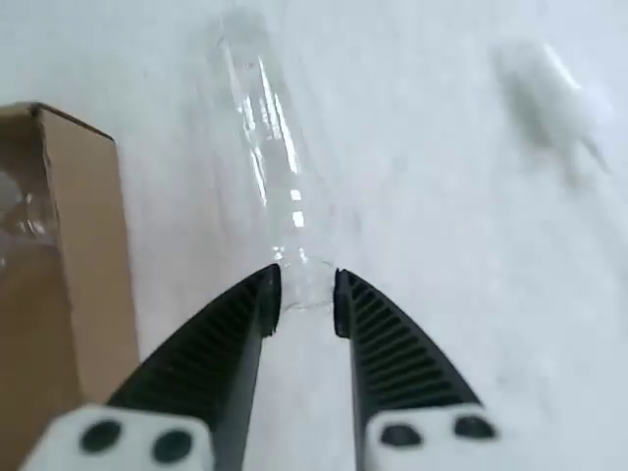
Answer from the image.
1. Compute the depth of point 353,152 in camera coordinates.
Around 20 cm
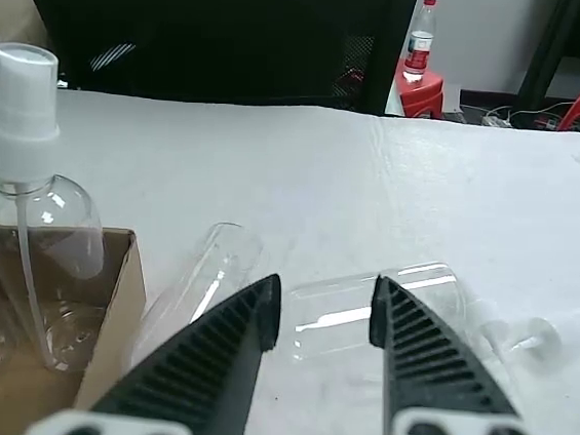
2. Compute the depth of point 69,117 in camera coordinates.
Around 42 cm
